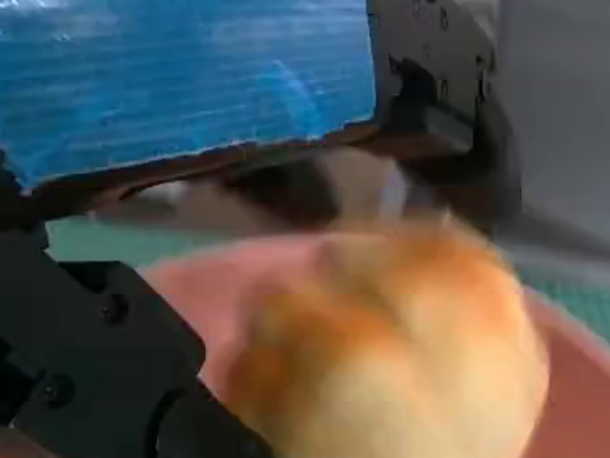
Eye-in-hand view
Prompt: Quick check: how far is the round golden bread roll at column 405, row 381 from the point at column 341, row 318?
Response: 0.015 m

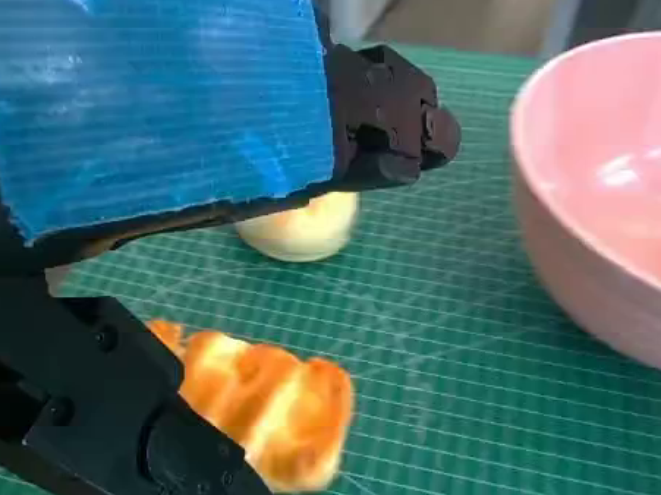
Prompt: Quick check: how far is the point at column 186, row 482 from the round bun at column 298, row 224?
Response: 0.220 m

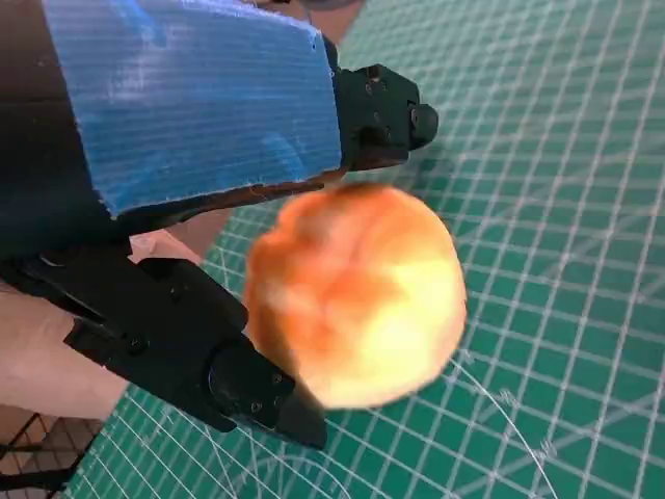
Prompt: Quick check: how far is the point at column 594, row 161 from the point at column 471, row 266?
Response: 0.055 m

